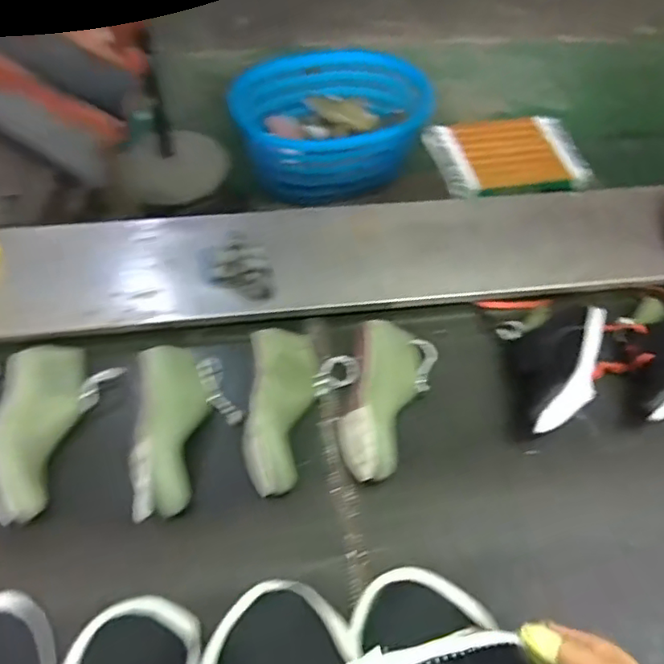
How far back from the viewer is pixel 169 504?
706 mm

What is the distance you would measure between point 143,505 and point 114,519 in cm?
8.0

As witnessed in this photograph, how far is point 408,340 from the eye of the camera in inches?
33.71

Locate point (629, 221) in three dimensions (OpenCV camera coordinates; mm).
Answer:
(521, -193, 999)

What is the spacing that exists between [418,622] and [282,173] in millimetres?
1450

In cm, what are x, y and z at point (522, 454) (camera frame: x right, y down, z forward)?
(26.5, 17.1, 79.8)

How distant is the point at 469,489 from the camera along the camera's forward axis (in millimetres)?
756

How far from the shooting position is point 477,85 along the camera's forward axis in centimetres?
258.6

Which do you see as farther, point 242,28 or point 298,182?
point 242,28

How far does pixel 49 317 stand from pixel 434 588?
67.8 centimetres

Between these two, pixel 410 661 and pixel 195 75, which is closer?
pixel 410 661

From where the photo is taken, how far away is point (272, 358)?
0.801 meters

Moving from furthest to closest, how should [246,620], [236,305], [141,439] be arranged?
[236,305] > [141,439] > [246,620]

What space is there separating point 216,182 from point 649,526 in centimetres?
162.5

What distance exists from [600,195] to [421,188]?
828 millimetres

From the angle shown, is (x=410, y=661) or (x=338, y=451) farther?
(x=338, y=451)

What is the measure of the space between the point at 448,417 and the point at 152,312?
47.9cm

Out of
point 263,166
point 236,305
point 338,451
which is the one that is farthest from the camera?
point 263,166

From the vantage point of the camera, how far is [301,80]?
1.863 m

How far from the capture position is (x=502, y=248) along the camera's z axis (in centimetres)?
100.9

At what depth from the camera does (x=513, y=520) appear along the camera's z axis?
2.432 feet

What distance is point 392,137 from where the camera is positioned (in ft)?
5.695

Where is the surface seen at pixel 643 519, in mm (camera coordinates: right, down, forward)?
(409, 246, 749)
